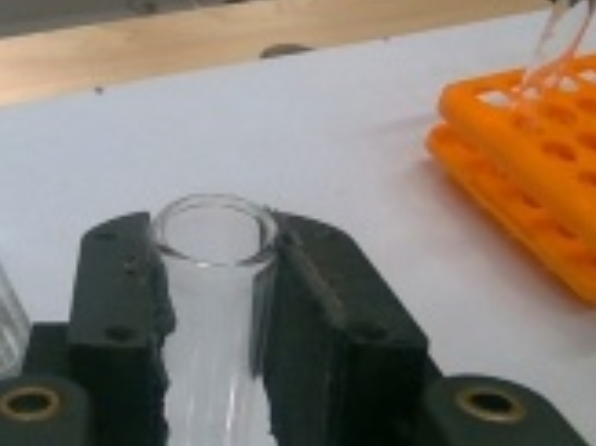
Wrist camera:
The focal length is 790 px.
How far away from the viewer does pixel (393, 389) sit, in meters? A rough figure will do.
It's roughly 0.08 meters from the lens.
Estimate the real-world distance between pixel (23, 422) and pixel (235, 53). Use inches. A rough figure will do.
roughly 19 inches
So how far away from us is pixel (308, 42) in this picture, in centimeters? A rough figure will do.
Its depth is about 55 centimeters.
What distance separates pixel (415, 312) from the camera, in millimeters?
I'd estimate 354 millimeters.
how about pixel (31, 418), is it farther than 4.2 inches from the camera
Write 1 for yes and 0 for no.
0
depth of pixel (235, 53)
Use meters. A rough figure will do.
It's roughly 0.53 meters from the lens.
